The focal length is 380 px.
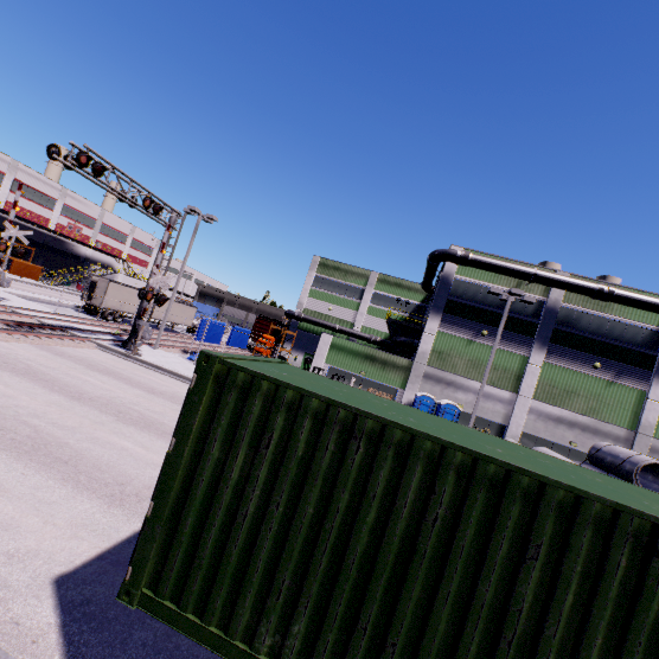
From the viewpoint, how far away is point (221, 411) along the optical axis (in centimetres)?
346

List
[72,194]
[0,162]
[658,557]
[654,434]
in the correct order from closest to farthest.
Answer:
1. [658,557]
2. [654,434]
3. [0,162]
4. [72,194]

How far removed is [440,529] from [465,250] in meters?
29.6

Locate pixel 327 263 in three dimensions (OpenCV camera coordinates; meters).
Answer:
(-0.35, -8.61, 50.09)

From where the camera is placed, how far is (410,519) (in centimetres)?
308

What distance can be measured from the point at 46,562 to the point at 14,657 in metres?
1.56

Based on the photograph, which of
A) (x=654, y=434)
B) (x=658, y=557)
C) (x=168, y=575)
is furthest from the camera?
(x=654, y=434)

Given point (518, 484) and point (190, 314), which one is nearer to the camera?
point (518, 484)

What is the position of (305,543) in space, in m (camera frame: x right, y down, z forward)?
(-0.21, 1.83, 3.21)

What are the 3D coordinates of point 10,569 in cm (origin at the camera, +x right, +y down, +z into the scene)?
(-416, 312, 474)

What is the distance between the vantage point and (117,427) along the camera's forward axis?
34.8 feet

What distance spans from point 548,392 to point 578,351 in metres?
3.84

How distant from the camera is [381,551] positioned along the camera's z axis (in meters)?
3.07

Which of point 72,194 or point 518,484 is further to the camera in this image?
point 72,194

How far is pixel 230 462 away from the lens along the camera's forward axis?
3.39m

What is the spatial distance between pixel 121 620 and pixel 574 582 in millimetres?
5038

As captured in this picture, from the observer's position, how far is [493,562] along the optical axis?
9.55 feet

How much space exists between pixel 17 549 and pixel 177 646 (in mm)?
2692

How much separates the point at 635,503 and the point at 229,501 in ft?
11.1

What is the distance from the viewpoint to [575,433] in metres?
28.6

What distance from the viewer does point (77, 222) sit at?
62.1 meters

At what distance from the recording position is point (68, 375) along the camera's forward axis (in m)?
13.9
